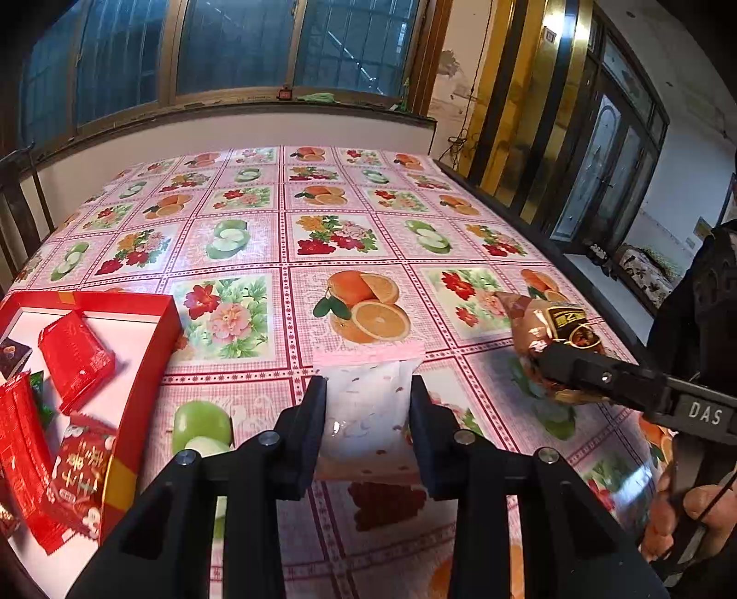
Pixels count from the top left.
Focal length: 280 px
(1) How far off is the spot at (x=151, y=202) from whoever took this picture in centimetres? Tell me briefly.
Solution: The spot at (x=151, y=202) sits about 33.3 centimetres away.
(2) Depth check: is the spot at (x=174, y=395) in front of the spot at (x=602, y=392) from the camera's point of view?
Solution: no
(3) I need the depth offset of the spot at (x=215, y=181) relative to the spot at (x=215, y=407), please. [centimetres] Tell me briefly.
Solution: Around 26.3 centimetres, I think.
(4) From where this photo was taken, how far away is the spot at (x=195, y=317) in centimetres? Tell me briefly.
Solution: The depth is 19.4 centimetres.
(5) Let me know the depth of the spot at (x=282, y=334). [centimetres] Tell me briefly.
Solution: The spot at (x=282, y=334) sits about 19.8 centimetres away.
